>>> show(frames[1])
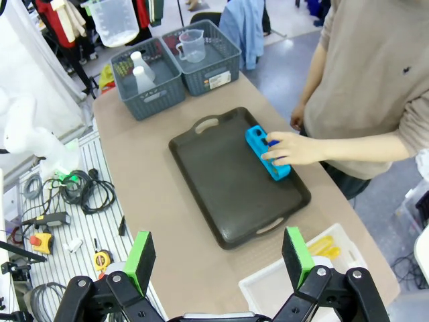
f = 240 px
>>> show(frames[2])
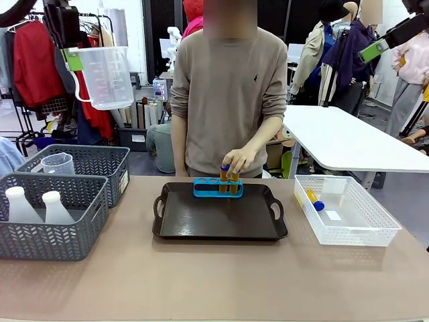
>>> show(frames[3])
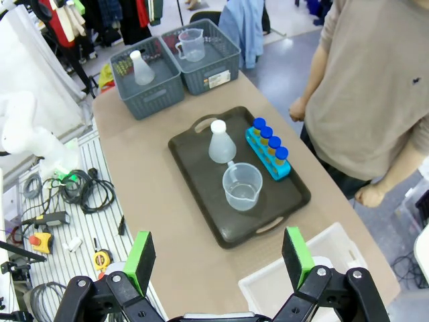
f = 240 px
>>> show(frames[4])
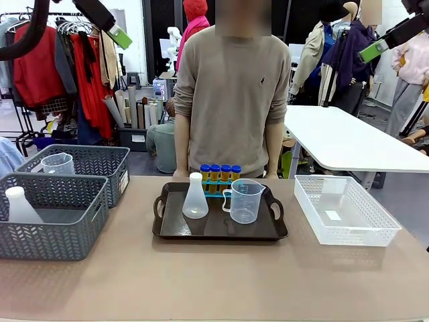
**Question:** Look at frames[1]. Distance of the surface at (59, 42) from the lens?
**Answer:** Approximately 147.2 cm

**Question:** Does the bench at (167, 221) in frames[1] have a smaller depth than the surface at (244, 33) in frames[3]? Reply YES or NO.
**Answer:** YES

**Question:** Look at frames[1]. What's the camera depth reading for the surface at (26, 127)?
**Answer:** Approximately 63.9 cm

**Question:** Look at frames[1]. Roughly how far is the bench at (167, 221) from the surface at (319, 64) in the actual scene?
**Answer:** Approximately 69.0 cm

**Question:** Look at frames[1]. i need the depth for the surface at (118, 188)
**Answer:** Approximately 74.1 cm

